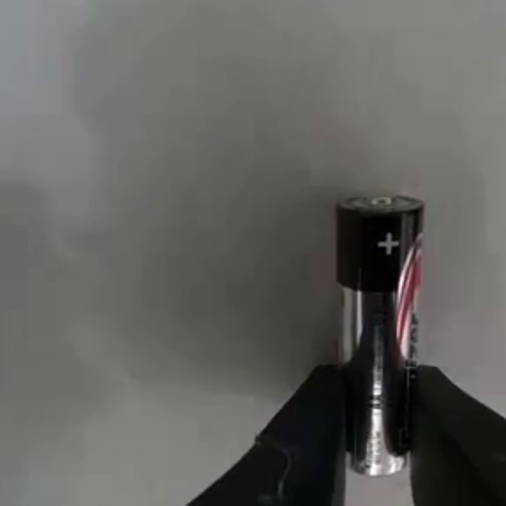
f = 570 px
The width of the battery seen at column 378, row 219 is 1.2 cm.
The battery seen at column 378, row 219 appears at a camera distance of 8.6 cm.
From one end to the other, the battery seen at column 378, row 219 is roughly 4.7 cm.
